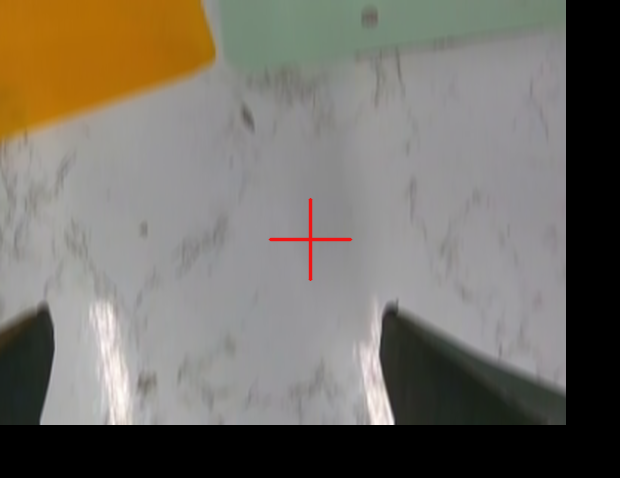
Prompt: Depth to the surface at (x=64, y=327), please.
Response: 12.1 inches

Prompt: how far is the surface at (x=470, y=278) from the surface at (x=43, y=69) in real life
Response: 9.9 inches

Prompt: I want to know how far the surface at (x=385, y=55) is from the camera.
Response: 12.1 inches

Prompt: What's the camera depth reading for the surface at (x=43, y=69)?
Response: 12.2 inches

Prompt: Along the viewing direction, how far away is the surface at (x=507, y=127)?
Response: 11.9 inches

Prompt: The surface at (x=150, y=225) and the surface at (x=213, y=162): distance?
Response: 1.9 inches

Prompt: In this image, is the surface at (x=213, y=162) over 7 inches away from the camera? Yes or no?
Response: Yes

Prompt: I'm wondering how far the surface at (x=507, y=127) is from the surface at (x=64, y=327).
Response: 10.0 inches

